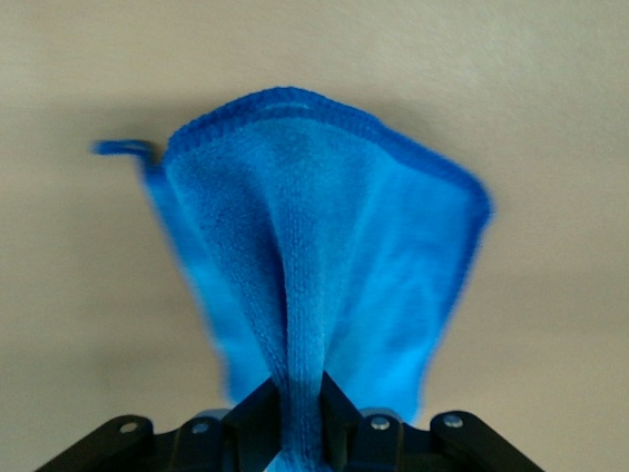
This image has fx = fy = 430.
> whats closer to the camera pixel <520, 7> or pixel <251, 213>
pixel <251, 213>
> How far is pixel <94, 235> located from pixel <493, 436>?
211 mm
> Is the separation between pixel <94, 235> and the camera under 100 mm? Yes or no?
no
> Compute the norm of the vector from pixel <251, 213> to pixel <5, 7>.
162 mm
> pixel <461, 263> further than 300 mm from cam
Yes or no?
no
